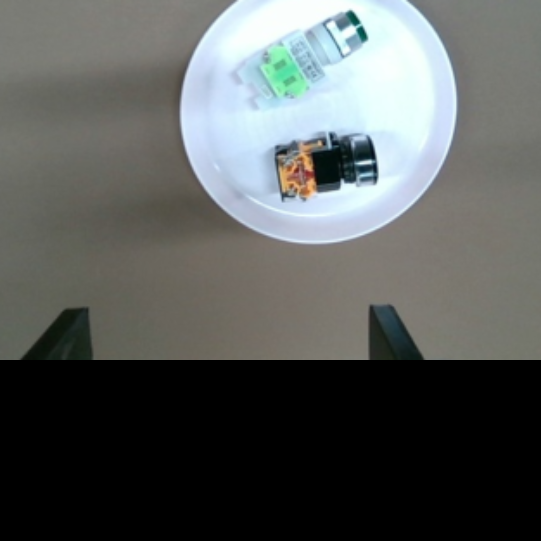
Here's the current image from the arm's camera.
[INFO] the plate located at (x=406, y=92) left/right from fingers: right by 11 centimeters
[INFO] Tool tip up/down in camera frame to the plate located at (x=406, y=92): up
